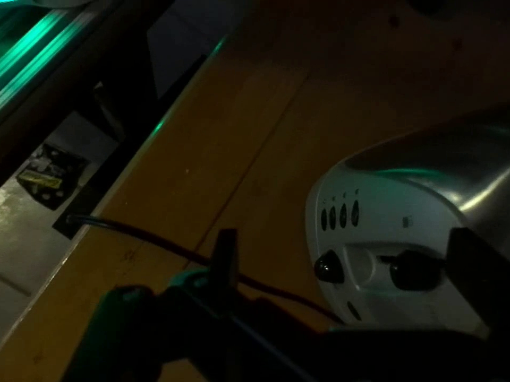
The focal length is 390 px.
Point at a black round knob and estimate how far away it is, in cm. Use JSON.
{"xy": [330, 267], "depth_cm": 27.3}
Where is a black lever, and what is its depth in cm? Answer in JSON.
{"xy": [415, 270], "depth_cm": 19.7}
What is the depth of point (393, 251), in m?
0.23
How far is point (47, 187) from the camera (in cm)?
104.6
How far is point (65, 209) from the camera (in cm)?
106.1
